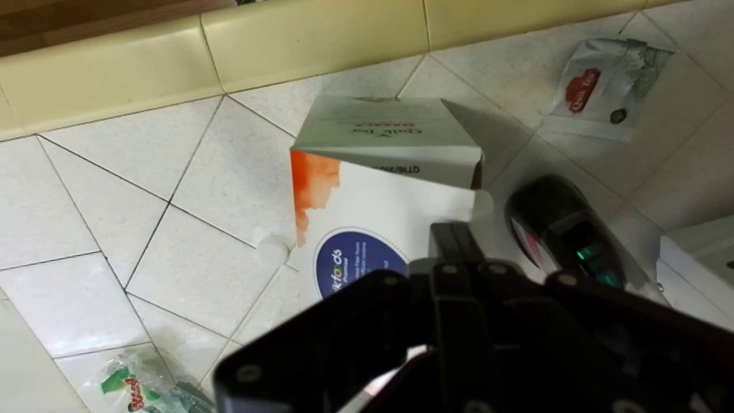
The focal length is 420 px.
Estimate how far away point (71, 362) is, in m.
0.43
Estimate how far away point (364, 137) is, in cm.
21.8
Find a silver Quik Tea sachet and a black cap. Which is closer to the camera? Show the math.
Silver Quik Tea sachet: pixel (602, 91), depth ~ 31.5 cm
Black cap: pixel (562, 223), depth ~ 28.6 cm
Comparison: 28.6 < 31.5
Closer: black cap
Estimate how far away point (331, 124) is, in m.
0.24
